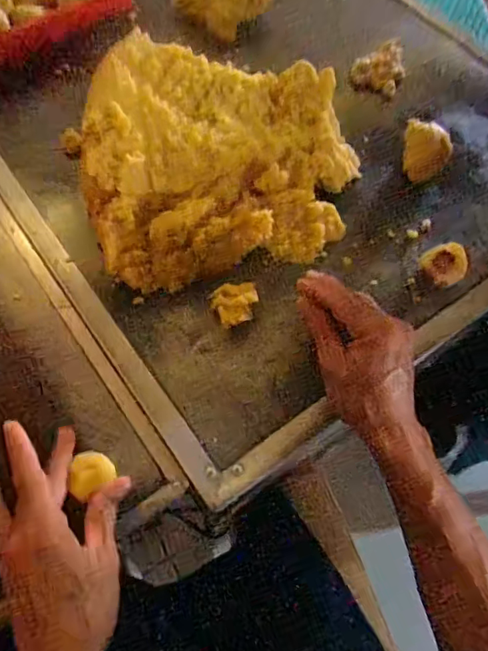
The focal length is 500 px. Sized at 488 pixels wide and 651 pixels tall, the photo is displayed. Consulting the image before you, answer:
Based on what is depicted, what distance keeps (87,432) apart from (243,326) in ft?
0.530

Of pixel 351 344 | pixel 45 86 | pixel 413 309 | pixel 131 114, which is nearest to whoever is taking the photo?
pixel 351 344

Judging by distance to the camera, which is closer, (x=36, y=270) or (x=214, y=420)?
(x=214, y=420)

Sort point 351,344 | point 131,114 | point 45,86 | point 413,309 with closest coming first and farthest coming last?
1. point 351,344
2. point 131,114
3. point 413,309
4. point 45,86

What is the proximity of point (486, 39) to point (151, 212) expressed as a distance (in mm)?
1002

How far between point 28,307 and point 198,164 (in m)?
0.208

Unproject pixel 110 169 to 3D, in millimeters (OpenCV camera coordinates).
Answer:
(-117, -137, 441)

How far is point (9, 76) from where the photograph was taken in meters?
0.595

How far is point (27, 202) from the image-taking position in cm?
52.5

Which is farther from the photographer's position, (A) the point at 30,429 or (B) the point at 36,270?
(B) the point at 36,270

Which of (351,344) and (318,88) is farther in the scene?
(318,88)

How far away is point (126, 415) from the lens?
0.425 metres

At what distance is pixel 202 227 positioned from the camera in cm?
46.4

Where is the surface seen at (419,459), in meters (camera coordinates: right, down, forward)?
(0.135, 0.103, 0.384)

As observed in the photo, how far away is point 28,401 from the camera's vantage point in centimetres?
43.3

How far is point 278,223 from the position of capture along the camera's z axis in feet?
1.619

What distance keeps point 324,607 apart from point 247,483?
10.5 cm

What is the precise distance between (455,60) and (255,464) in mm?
580

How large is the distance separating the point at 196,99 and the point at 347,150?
16.7cm

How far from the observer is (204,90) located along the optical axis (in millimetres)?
498

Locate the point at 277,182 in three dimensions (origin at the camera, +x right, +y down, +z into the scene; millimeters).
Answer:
(32, -139, 486)

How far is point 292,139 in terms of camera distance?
49.8 centimetres

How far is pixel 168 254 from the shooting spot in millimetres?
464
